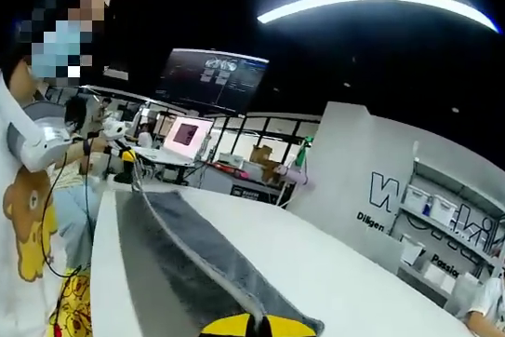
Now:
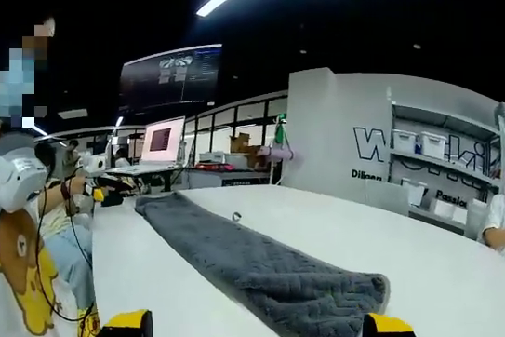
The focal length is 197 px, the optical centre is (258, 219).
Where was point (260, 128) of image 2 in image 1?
[285, 145]
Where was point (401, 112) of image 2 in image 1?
[421, 169]
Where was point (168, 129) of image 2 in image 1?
[195, 127]
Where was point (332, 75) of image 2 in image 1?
[367, 115]
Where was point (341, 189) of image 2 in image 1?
[342, 228]
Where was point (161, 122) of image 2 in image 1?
[191, 116]
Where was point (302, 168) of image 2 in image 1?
[312, 196]
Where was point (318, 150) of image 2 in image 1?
[333, 183]
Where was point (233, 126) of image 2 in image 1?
[261, 134]
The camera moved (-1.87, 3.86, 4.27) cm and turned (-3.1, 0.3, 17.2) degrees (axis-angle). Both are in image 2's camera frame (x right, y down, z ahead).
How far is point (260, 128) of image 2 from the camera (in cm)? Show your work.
Same point in image 1: (285, 145)
Lens distortion: too large to triangulate
Depth ≈ 383.3 cm
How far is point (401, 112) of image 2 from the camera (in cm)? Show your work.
Same point in image 1: (421, 169)
Lens distortion: too large to triangulate
Depth ≈ 156.0 cm
